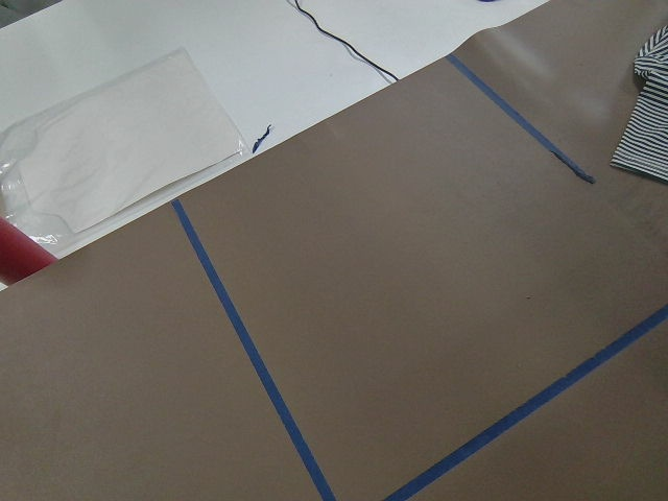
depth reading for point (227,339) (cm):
49.4
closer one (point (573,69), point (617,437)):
point (617,437)
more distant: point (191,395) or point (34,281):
point (34,281)
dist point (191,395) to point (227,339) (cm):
6.2
